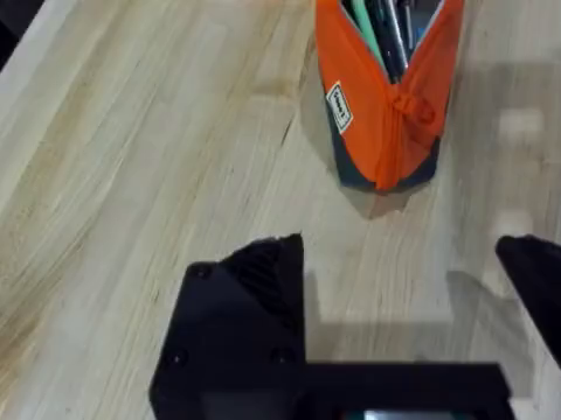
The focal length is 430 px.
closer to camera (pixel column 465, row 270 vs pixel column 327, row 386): pixel column 327, row 386
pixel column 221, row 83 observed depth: 409 mm
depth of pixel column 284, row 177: 363 mm
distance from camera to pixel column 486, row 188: 329 mm
